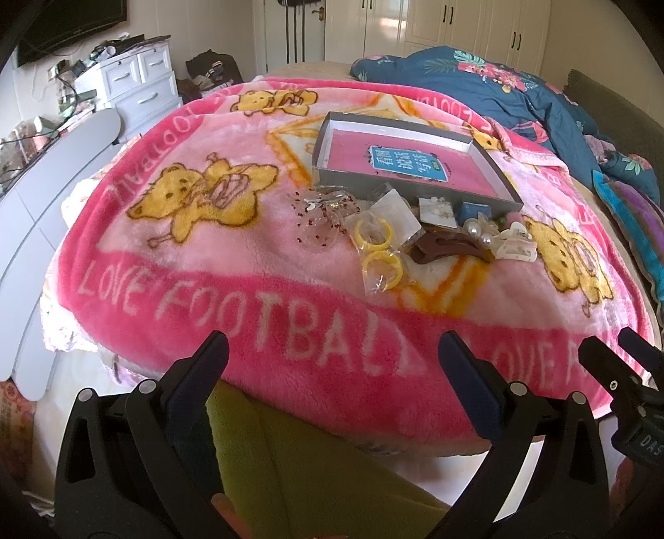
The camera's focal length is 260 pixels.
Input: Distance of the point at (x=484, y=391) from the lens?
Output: about 6.4 centimeters
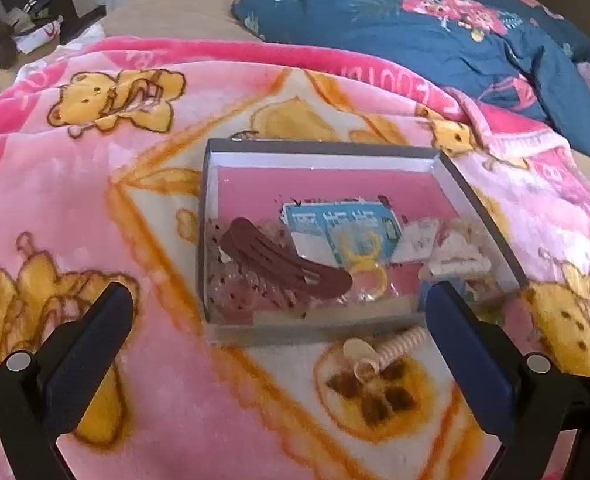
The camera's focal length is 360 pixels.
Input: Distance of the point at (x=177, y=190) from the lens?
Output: about 36.8 centimeters
